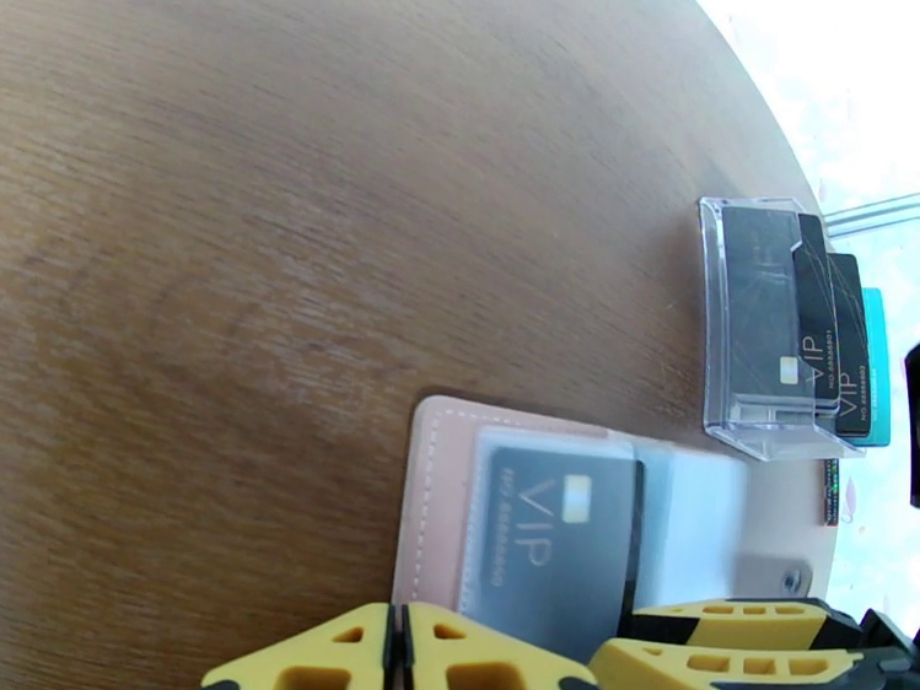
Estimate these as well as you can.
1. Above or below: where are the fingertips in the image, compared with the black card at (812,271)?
below
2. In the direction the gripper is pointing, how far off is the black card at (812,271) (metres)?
0.099 metres
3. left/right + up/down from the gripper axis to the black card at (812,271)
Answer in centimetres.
right 16.6 centimetres and up 4.3 centimetres
